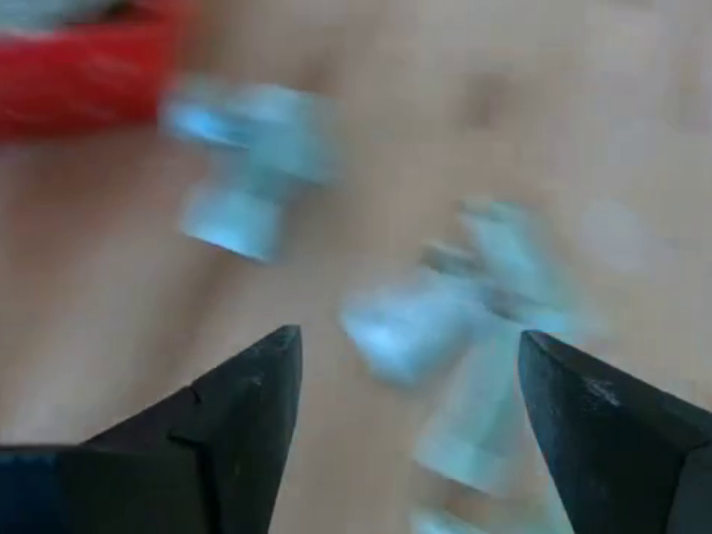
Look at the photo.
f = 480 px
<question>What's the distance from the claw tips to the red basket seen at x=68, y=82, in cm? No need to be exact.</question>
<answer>approximately 15 centimetres</answer>
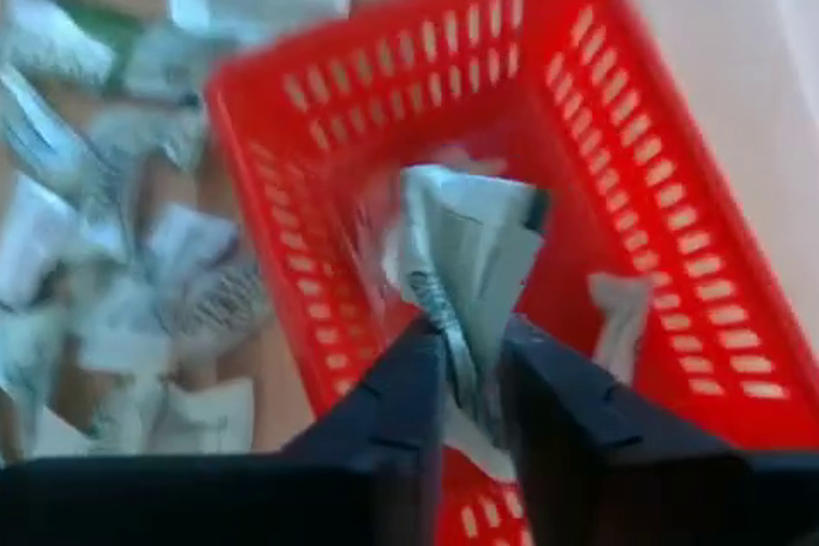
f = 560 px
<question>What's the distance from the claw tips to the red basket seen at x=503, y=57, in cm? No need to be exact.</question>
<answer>approximately 11 centimetres</answer>
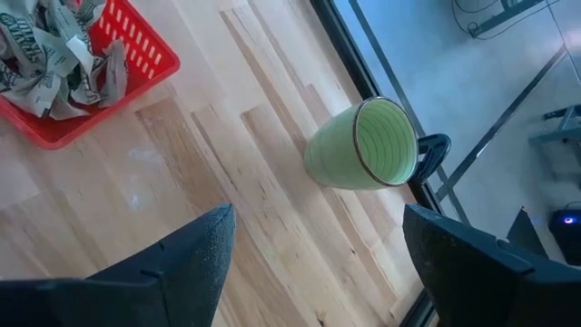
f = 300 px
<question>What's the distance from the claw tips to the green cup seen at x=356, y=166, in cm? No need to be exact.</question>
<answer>approximately 16 centimetres</answer>
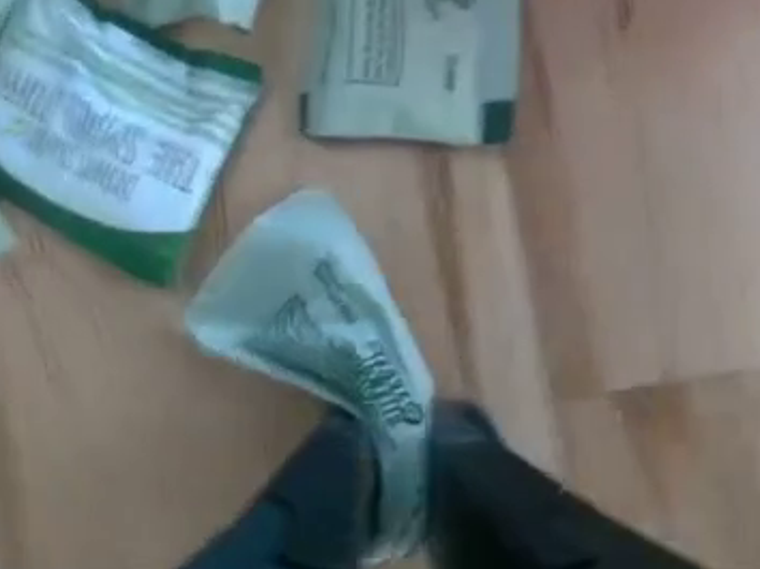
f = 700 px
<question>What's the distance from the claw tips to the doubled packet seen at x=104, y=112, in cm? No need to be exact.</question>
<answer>approximately 7 centimetres</answer>
